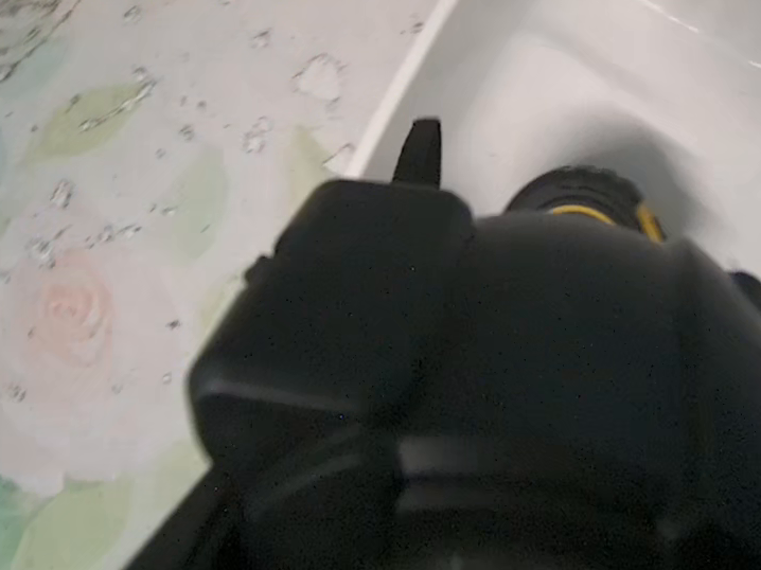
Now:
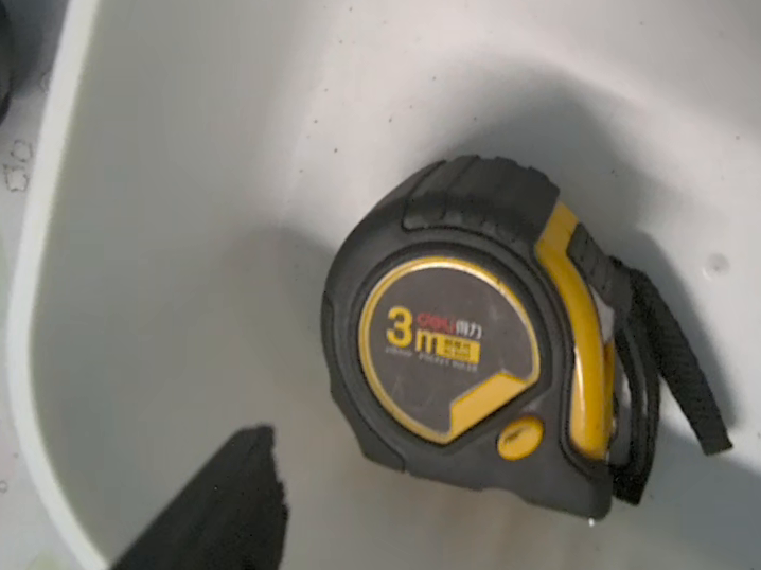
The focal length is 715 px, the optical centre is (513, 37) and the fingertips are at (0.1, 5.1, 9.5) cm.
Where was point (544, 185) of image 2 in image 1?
[636, 188]
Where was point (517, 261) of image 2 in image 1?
[628, 218]
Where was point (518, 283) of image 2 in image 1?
[628, 231]
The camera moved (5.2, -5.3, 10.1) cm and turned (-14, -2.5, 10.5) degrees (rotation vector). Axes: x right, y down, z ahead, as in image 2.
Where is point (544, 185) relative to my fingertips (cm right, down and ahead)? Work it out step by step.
Match in image 1: (636, 188)
Lens distortion: small
Corrected for the turn = (636, 188) rotated by (14, 2.5, -10.5) degrees = (675, -15)
Parallax in y = -15 − 185 = -200 px
Pixels from centre = -15 − 37 = -52 px
Depth = (focal length × move down − pixels from centre × move ahead) ÷ parallax = (715 × (-5.3) − (-52) × 10.1) ÷ (-200) = (-3789.5 − (-525.2)) ÷ (-200) = -3264.3 ÷ (-200) = 16.3 cm
Right of the camera ≈ 0.7 cm
Down from the camera ≈ 3.2 cm
From the fingertips = (right, down, depth) − fingertips = (0.7, 3.2, 16.3) − (0.1, 5.1, 9.5) = (0.6, -1.9, 6.8) cm
Between the fingers? no
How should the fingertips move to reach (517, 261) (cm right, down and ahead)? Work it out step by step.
Match in image 1: (628, 218)
Lens distortion: small
Corrected for the turn = (628, 218) rotated by (14, 2.5, -10.5) degrees = (671, 15)
Parallax in y = 15 − 261 = -246 px
Pixels from centre = 15 − 37 = -22 px
Depth = (focal length × move down − pixels from centre × move ahead) ÷ parallax = (715 × (-5.3) − (-22) × 10.1) ÷ (-246) = (-3789.5 − (-222.2)) ÷ (-246) = -3567.3 ÷ (-246) = 14.5 cm
Right of the camera ≈ 0.1 cm
Down from the camera ≈ 4.2 cm
From the fingertips = (right, down, depth) − fingertips = (0.1, 4.2, 14.5) − (0.1, 5.1, 9.5) = (0.0, -0.9, 5.0) cm
Between the fingers? no
